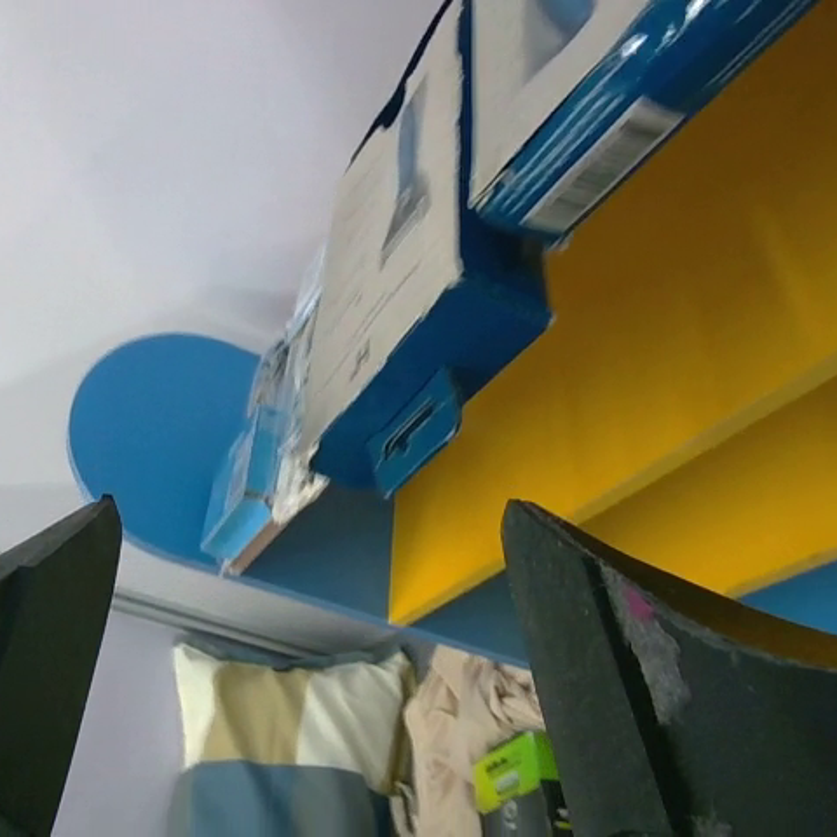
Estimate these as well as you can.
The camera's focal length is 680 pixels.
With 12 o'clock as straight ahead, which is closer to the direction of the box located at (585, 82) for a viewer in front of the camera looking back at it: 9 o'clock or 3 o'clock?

9 o'clock

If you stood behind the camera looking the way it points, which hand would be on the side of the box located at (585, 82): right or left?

right

